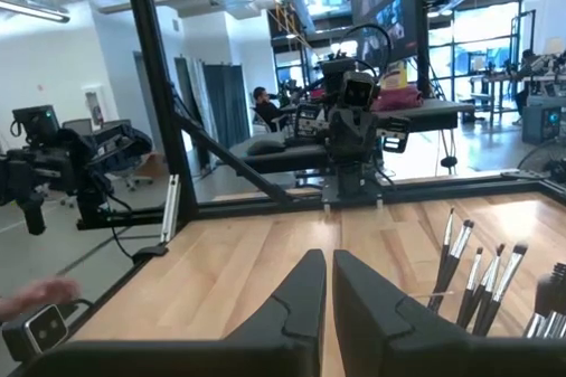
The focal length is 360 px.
Input: From the wrist cam's point of view, where is the thin brush at column 492, row 274 relative to the gripper's aim, horizontally and vertically?
Output: Right 145 millimeters, down 96 millimeters.
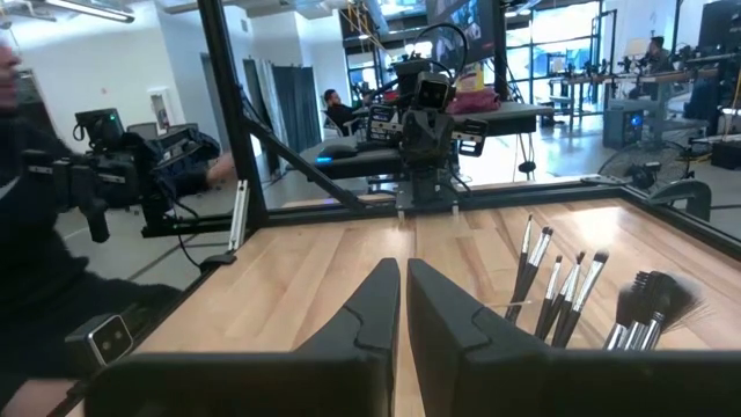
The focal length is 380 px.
Input: From the wrist cam's point of view, where is the thin brush at column 570, row 293 relative to the gripper's aim, horizontally and vertically?
Output: Right 141 millimeters, down 100 millimeters.
